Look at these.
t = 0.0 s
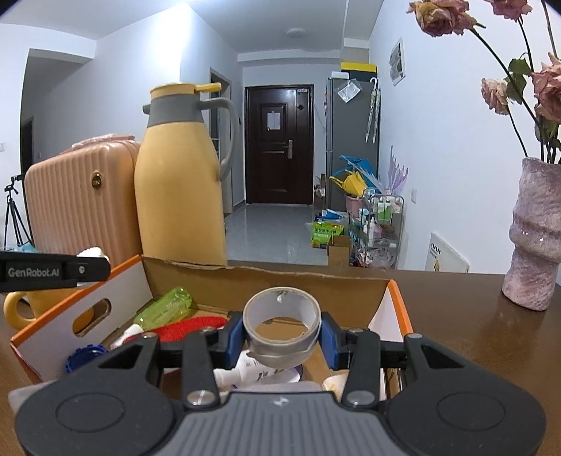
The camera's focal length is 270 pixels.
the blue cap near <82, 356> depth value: 20.2 cm.
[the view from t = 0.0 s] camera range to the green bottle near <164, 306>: 29.0 cm.
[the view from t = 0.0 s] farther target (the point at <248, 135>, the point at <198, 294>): The point at <248, 135>.
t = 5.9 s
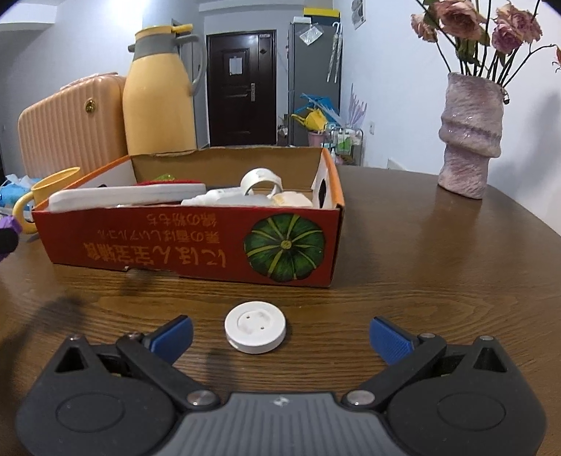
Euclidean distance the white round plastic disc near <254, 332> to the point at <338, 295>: 7.7 cm.
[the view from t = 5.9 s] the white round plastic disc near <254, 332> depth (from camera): 16.3 cm.
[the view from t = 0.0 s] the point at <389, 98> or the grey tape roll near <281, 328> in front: The grey tape roll near <281, 328>.
